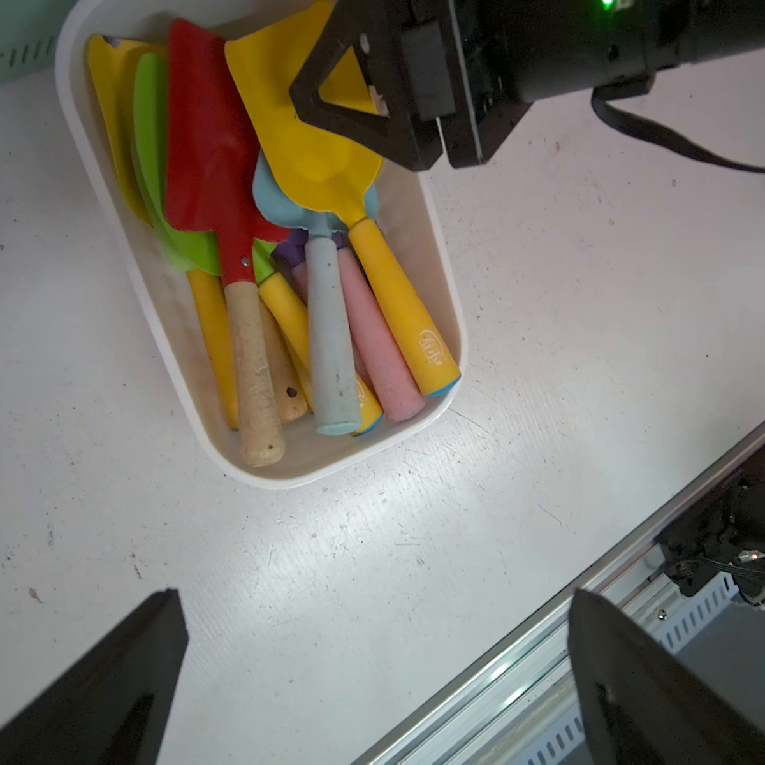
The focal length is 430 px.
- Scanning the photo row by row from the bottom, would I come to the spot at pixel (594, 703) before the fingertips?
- Yes.
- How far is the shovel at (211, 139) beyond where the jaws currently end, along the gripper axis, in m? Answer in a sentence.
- The shovel at (211, 139) lies ahead of the gripper tips, along the gripper axis, by 0.182 meters.
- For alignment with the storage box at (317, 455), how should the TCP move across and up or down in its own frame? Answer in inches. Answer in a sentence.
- To line the gripper up with the storage box at (317, 455) in its own frame, it should move 1.2 inches to the left and 2.4 inches down.
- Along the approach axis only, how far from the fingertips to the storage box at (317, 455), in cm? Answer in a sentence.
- In the gripper's forward direction, the gap from the tips to the storage box at (317, 455) measures 13.8 centimeters.
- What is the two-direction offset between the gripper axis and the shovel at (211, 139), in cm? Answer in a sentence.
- The sideways and vertical offset from the gripper's axis to the shovel at (211, 139) is 8.1 centimeters to the left and 9.1 centimeters up.
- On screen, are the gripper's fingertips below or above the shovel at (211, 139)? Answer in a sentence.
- In the camera image, the gripper's fingertips are below the shovel at (211, 139).
